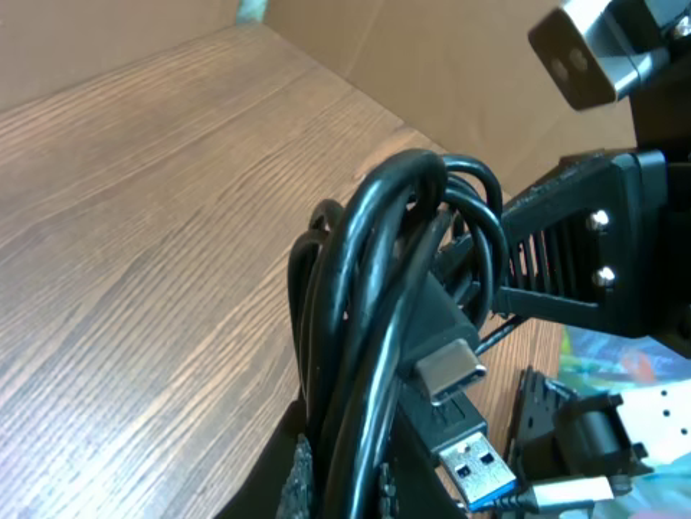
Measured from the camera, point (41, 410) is 16.0 inches away.
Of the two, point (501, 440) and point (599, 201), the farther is point (501, 440).
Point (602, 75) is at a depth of 6.4 inches.
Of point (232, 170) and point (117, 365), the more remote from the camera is point (232, 170).
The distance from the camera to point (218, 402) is 18.5 inches.
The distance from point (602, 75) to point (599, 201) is 1.8 inches.
